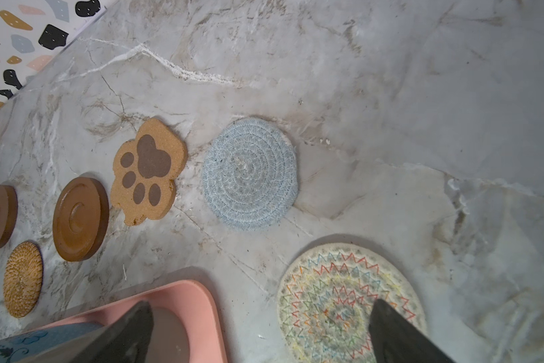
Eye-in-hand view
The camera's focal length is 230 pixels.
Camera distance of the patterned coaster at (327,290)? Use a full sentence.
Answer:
The estimated depth of the patterned coaster from the camera is 18.0 cm.
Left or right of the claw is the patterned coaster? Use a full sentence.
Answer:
Relative to my fingers, the patterned coaster is on my right.
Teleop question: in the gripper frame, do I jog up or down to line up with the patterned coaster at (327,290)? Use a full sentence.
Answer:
In the gripper's own frame, pointing straight at the patterned coaster at (327,290) requires the gripper to move down.
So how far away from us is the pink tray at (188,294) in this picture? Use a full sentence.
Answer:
Relative to the camera, the pink tray sits at a depth of 22.9 cm.
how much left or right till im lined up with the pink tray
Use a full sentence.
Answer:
The lateral move that lines the hand up with the pink tray is 7.5 cm left.
